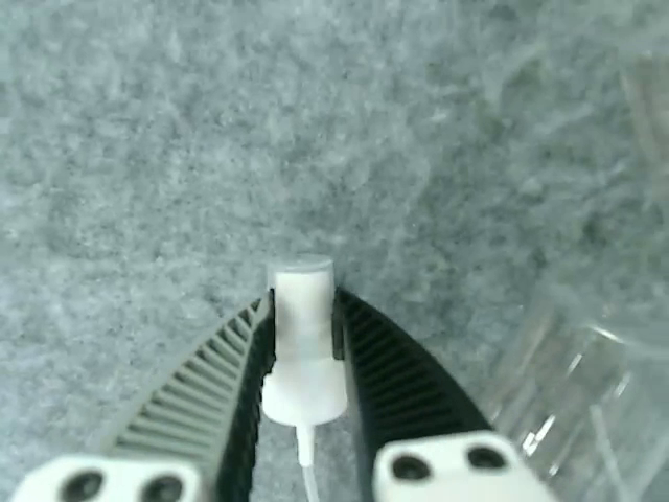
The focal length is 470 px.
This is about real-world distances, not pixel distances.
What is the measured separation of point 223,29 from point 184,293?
0.07m

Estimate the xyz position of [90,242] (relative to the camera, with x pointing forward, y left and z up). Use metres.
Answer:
(0.129, 0.066, 0.004)

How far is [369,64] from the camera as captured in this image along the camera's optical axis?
0.386ft

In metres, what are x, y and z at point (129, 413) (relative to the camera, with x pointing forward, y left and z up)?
(0.089, 0.038, -0.030)

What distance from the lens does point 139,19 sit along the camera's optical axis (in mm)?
116

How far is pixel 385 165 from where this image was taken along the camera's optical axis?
0.407 feet

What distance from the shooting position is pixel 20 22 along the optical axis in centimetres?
11.6

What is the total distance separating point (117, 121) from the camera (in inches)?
4.77

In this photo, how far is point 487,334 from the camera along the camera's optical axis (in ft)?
0.44

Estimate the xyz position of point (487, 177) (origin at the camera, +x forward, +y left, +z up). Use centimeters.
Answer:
(12.5, -4.1, 2.1)

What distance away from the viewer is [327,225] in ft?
0.42

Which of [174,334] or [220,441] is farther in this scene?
[174,334]

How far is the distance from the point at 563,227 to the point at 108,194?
4.82 inches

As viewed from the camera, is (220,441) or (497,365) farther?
(497,365)

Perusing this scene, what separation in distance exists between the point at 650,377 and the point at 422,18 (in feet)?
0.38

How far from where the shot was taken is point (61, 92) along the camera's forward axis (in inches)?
4.71

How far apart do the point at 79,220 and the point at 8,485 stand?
0.09 m

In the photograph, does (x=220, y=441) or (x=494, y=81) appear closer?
(x=220, y=441)

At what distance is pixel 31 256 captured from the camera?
12.9 centimetres

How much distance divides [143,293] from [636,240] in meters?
0.14

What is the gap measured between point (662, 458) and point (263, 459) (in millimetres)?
120
